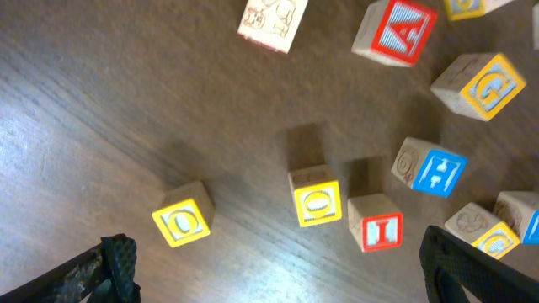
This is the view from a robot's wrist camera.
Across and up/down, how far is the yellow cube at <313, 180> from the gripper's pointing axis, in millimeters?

right: 31mm, down: 28mm

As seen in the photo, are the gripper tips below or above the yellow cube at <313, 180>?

below

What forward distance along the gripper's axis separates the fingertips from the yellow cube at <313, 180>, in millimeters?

approximately 91mm

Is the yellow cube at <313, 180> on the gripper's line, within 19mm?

no

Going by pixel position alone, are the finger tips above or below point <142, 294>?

above

